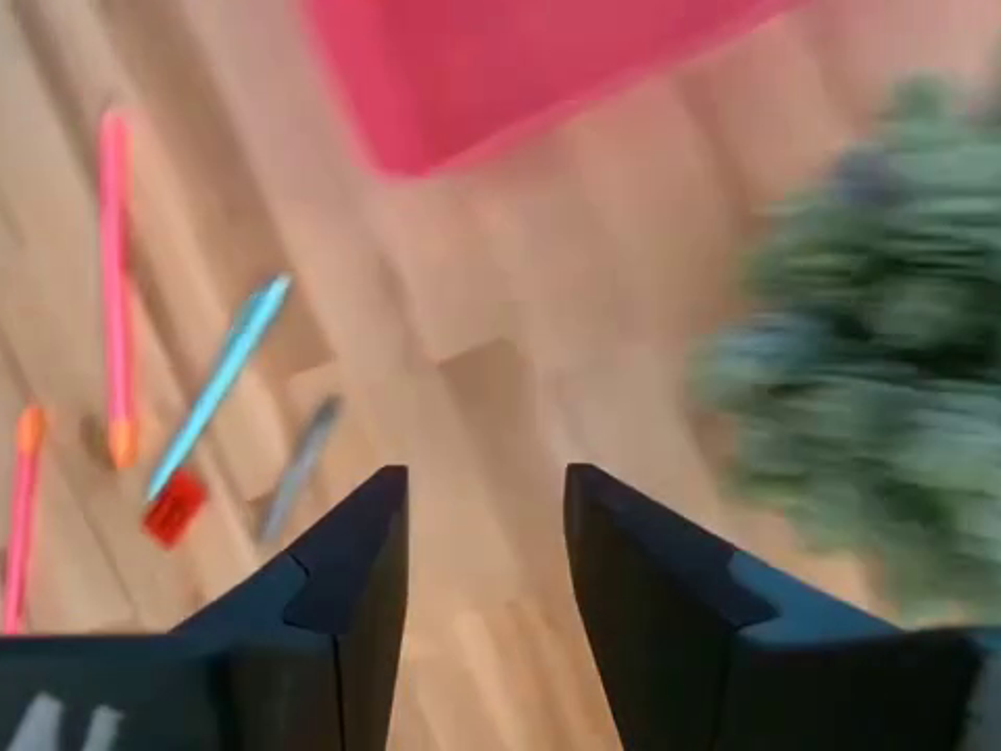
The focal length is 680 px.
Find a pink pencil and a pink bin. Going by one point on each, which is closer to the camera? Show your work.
Pink pencil: pixel (113, 144), depth ≈ 32.5 cm
Pink bin: pixel (461, 71), depth ≈ 27.8 cm
Compare the depths: 27.8 < 32.5
Closer to the camera: pink bin
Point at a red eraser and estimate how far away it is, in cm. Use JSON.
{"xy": [178, 503], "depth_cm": 35.8}
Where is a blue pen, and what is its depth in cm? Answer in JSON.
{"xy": [261, 305], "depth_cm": 31.9}
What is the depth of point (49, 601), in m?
0.400
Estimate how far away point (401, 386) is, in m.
0.314
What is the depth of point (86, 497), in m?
0.375
